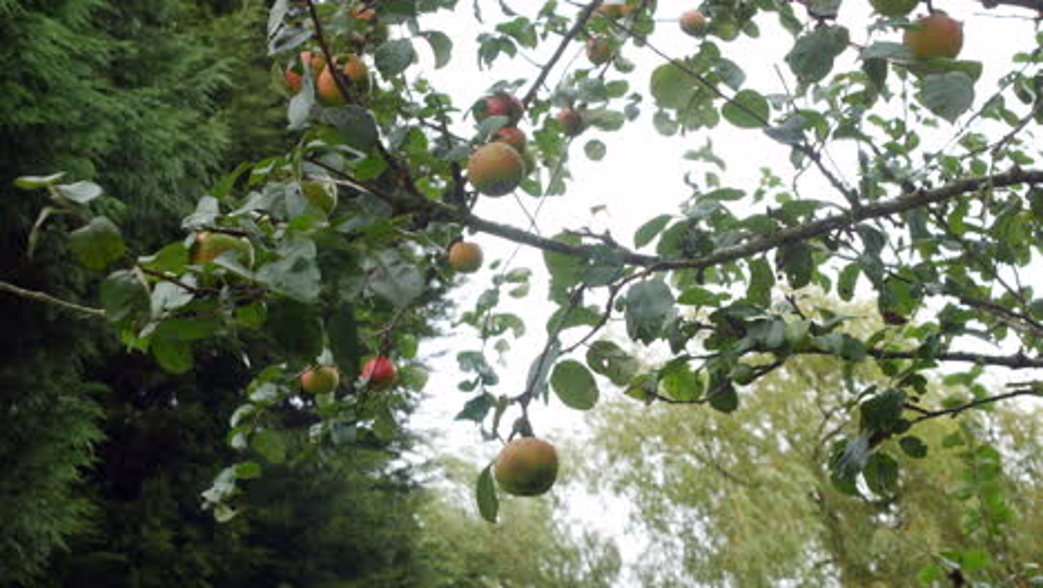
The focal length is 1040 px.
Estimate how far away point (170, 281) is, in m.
0.913
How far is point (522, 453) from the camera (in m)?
1.230
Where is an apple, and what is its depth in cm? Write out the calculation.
Position in the image: (527, 466)
Opposite edges: (498, 482), (556, 453)
Span in pixels = √((556 - 498)² + (482 - 453)²) = 65 px
Real span ≈ 7.7 cm
Depth = focal length · real span / span in pixels = 1040 · 7.7 / 65 = 123.2 cm
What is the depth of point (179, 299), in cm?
90.8
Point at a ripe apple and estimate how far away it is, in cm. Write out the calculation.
Position in the image: (934, 36)
Opposite edges: (903, 41), (961, 34)
Span in pixels = √((961 - 903)² + (41 - 34)²) = 58 px
Real span ≈ 7.0 cm
Depth = focal length · real span / span in pixels = 1040 · 7.0 / 58 = 125.5 cm
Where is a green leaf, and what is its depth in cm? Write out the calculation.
Position in the image: (344, 341)
Opposite edges: (339, 306), (351, 379)
Span in pixels = √((351 - 339)² + (379 - 306)²) = 74 px
Real span ≈ 6.9 cm
Depth = focal length · real span / span in pixels = 1040 · 6.9 / 74 = 97.0 cm
